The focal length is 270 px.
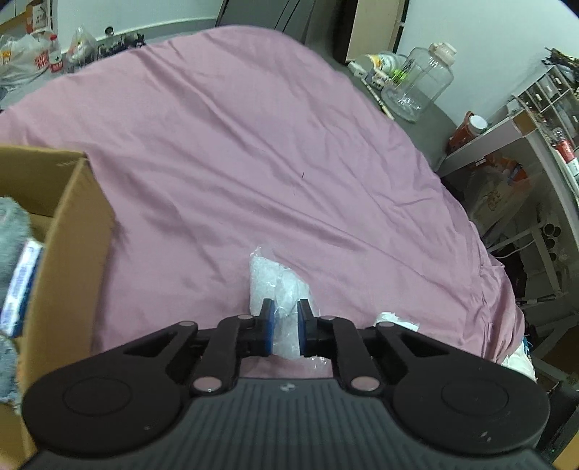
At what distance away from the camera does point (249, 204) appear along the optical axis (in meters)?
0.260

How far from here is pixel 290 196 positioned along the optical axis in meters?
0.285

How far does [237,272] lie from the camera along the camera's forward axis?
22.9cm

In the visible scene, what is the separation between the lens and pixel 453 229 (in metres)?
0.366

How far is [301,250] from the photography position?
262 mm

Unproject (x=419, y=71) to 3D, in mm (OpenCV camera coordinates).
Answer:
(301, -384, 464)

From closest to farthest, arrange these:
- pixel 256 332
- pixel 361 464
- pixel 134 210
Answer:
pixel 361 464
pixel 256 332
pixel 134 210

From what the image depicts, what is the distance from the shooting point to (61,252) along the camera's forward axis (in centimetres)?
11.5

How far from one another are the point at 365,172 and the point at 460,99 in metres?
0.689

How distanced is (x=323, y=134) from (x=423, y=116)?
1.515 ft

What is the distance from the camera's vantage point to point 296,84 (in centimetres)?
37.7

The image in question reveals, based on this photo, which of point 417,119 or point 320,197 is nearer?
point 320,197

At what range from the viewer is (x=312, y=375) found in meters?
0.213

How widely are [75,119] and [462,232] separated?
0.576m

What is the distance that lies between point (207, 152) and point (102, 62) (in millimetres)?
265

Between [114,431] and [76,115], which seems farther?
[76,115]

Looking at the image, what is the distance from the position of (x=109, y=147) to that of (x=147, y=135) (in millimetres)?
46

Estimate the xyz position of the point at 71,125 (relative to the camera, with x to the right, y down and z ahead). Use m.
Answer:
(-0.251, -0.136, 0.217)

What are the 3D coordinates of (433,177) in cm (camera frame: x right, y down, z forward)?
(25.3, -10.9, 40.5)

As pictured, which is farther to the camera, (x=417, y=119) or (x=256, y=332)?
(x=417, y=119)

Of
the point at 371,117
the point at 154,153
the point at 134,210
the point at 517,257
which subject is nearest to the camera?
the point at 134,210

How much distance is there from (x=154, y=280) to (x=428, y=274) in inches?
12.55

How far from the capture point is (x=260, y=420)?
0.157ft
